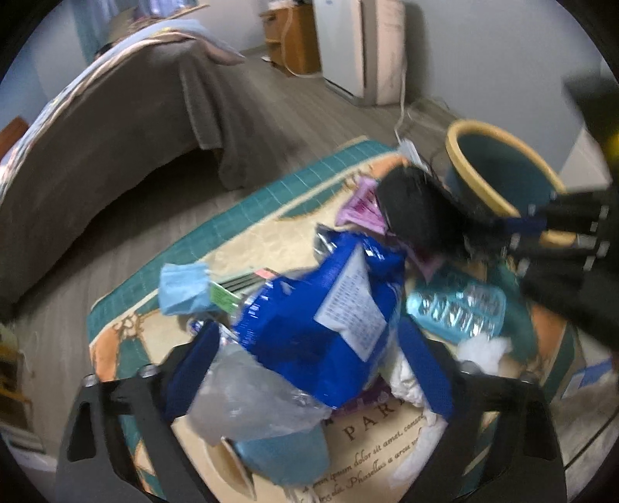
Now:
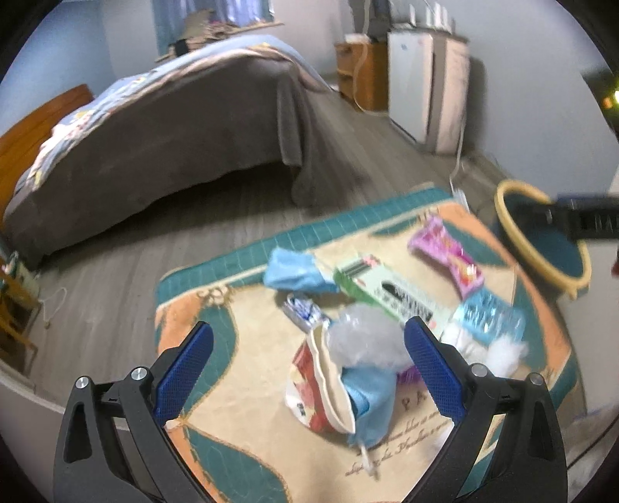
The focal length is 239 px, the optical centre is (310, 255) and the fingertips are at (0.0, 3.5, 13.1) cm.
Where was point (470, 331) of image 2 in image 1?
[429, 327]
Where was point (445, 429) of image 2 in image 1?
[407, 454]
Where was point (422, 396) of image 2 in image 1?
[370, 421]
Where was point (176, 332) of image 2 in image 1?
[104, 372]
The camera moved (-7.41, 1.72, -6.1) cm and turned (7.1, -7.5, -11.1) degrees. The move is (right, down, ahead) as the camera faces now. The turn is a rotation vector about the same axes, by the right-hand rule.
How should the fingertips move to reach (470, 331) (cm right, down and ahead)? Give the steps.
Same point in image 1: (429, 327)
Lens distortion: too large to triangulate
Estimated depth ≈ 21.6 cm
Right of the camera ≈ 18.1 cm
Down from the camera ≈ 8.6 cm
From the fingertips = (right, down, depth) − fingertips = (18.1, 8.6, 21.6) − (0.0, 3.5, 13.1) = (18.1, 5.1, 8.5) cm
Is that point where the fingertips would close? no
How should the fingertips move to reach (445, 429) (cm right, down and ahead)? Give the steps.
Same point in image 1: (407, 454)
Lens distortion: too large to triangulate
Estimated depth ≈ 15.8 cm
Right of the camera ≈ 13.2 cm
Down from the camera ≈ 17.0 cm
From the fingertips = (right, down, depth) − fingertips = (13.2, 17.0, 15.8) − (0.0, 3.5, 13.1) = (13.2, 13.5, 2.7) cm
Is that point where the fingertips would close? no
